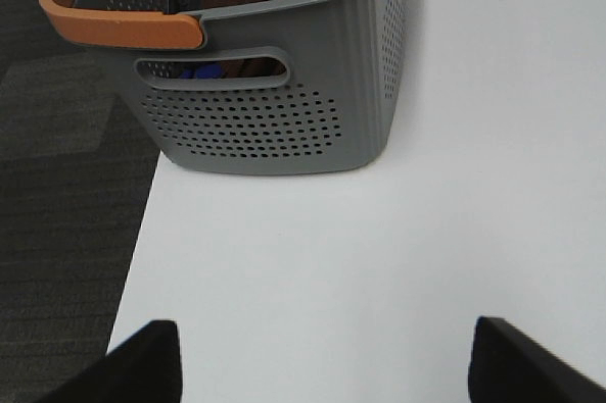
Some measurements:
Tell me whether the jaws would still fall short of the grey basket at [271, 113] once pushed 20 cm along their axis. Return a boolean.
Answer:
true
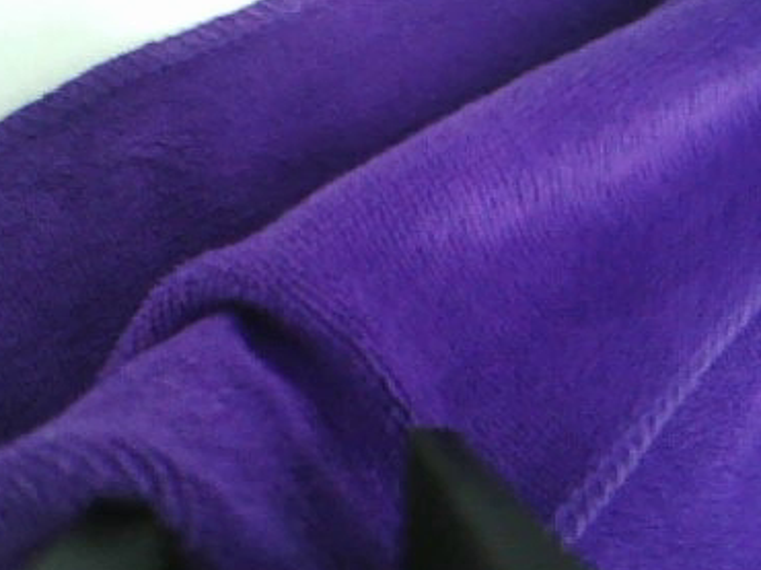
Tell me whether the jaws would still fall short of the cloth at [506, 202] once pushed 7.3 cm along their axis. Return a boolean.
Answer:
false
